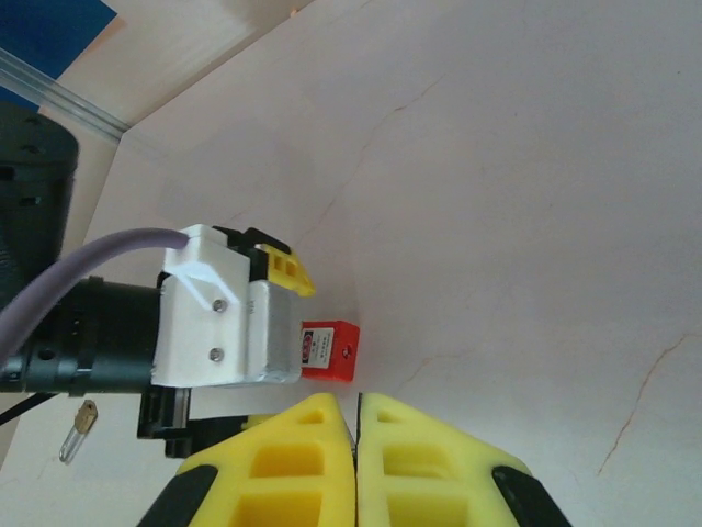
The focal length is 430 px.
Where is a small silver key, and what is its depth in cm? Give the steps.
Pixel: (86, 416)
Edge pixels: (63, 462), (93, 402)
Apparent span = √((93 - 63)² + (462 - 402)²) = 67 px
Real span ≈ 7.7 cm
Depth = focal length × real span / apparent span = 430 × 7.7 / 67 = 49.4 cm
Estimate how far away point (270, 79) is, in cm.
52.3
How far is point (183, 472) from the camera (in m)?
0.06
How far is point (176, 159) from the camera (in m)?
0.62
